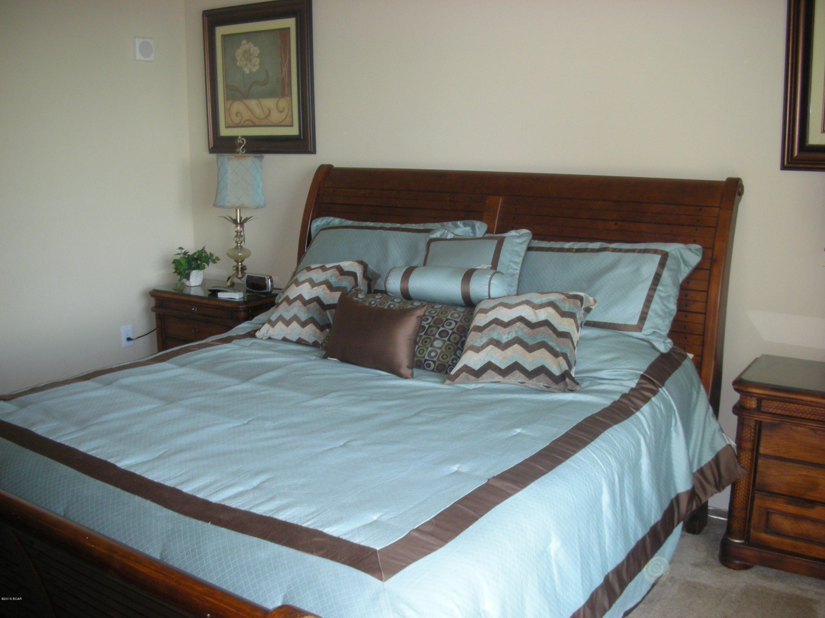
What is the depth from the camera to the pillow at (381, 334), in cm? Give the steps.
Edges: (331, 324), (415, 342)
Physical span across the line of sight ≈ 30.2 cm
Span in pixels = sqrt((415 - 331)^2 + (342 - 324)^2) = 86 px
Focal length ≈ 830 px
Distance from the camera = focal length * physical span / span in pixels = 830 * 30.2 / 86 = 291.5 cm
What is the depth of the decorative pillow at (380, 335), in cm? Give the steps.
Edges: (332, 324), (416, 340)
Physical span across the line of sight ≈ 30.2 cm
Span in pixels = sqrt((416 - 332)^2 + (340 - 324)^2) = 86 px
Distance from the camera = focal length * physical span / span in pixels = 830 * 30.2 / 86 = 291.5 cm
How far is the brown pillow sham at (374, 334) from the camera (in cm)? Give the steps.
Edges: (332, 324), (416, 340)
Physical span across the line of sight ≈ 30.2 cm
Span in pixels = sqrt((416 - 332)^2 + (340 - 324)^2) = 86 px
Distance from the camera = focal length * physical span / span in pixels = 830 * 30.2 / 86 = 291.5 cm
